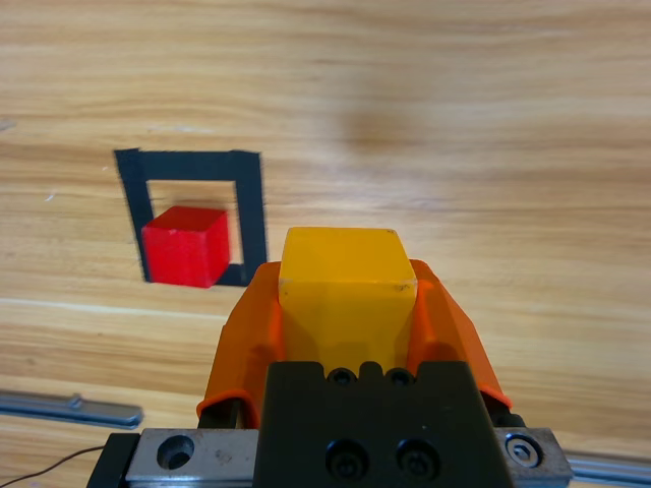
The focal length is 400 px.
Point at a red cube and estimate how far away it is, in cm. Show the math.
Location: (184, 244)
Edges: (144, 247), (229, 247)
Apparent span = 229 − 144 = 85 px
Physical span ≈ 5.5 cm
Depth = focal length × physical span / apparent span = 400 × 5.5 / 85 = 25.9 cm
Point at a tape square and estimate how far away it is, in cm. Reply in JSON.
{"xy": [249, 192], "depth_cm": 26.6}
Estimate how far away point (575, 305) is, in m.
0.270
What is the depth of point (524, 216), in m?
0.247
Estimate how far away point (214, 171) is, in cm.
26.2
